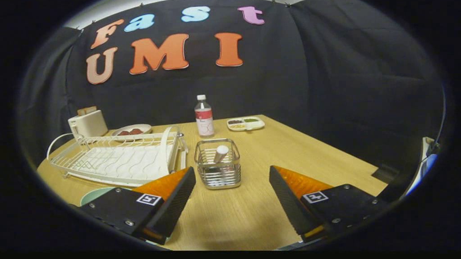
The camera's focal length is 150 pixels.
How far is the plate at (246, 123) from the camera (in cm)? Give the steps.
True size ≈ 15.9 cm
Opposite edges: (227, 125), (263, 122)
Size in the image = √((263 − 227)² + (125 − 122)²) = 36 px
Depth = focal length × true size / size in the image = 150 × 15.9 / 36 = 66.2 cm
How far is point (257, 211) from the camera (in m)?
0.193
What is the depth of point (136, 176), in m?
0.278
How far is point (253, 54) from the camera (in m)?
0.750
